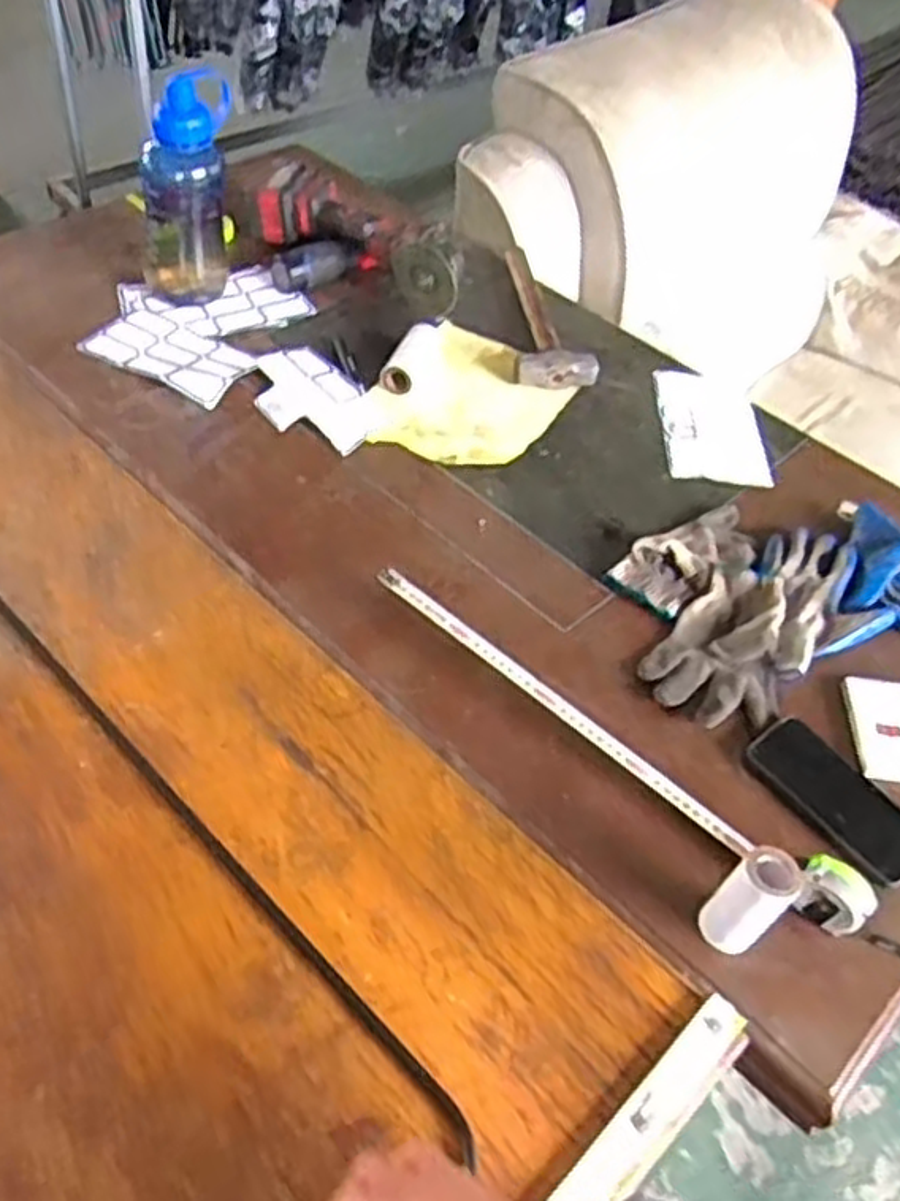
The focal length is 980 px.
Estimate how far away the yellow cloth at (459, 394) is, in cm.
118.9
